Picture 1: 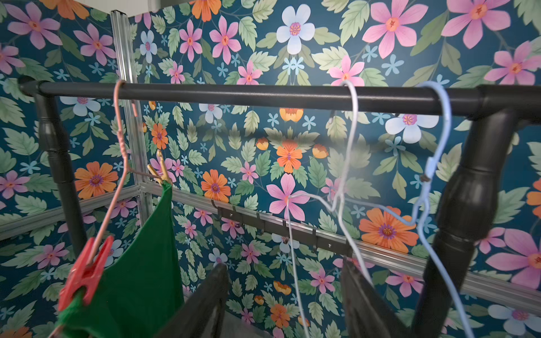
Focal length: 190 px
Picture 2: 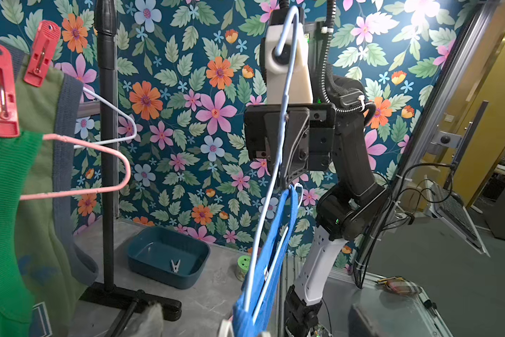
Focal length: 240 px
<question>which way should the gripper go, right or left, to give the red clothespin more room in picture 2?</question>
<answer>right</answer>
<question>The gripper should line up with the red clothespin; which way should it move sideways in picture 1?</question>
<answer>left</answer>
